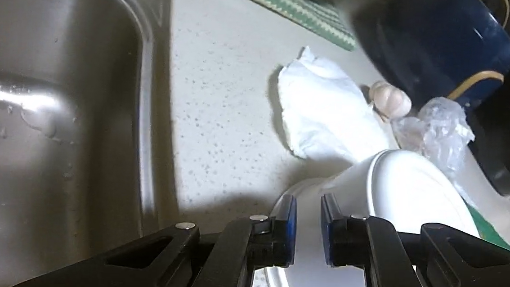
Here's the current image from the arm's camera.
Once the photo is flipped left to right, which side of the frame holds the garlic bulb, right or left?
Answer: left
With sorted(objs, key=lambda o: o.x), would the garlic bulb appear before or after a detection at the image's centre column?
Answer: after
